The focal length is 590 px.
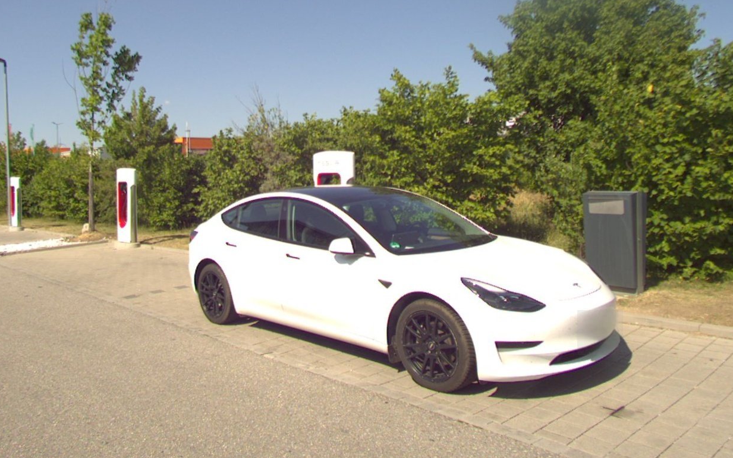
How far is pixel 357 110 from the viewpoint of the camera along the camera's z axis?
12589mm

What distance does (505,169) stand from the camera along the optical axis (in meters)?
9.79

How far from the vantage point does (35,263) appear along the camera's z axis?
453 inches

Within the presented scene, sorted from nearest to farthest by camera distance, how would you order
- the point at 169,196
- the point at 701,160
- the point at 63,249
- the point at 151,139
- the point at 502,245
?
the point at 502,245, the point at 701,160, the point at 63,249, the point at 169,196, the point at 151,139

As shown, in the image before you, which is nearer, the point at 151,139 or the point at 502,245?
the point at 502,245

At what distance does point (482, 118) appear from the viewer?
394 inches

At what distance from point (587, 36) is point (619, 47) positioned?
1324 mm

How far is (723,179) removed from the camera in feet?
24.0

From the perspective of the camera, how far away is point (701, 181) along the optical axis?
24.3ft

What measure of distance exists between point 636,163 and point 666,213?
2.47ft

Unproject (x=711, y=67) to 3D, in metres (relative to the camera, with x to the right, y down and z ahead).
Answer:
(4.26, -1.99, 8.02)

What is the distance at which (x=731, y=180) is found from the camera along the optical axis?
7.00 metres

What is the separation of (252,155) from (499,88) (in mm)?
5991

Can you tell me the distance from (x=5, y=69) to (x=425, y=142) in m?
17.3

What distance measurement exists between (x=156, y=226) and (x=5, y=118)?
8.48 metres

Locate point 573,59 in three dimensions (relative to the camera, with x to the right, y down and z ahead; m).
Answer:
(3.46, -2.80, 10.45)

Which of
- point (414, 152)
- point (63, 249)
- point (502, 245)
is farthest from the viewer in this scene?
point (63, 249)

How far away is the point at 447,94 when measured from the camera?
32.1 feet

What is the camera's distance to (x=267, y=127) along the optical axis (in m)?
13.3

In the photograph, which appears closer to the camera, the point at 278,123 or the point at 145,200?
the point at 278,123

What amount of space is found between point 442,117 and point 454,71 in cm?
126

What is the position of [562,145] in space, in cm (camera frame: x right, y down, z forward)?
(342, -147, 1104)
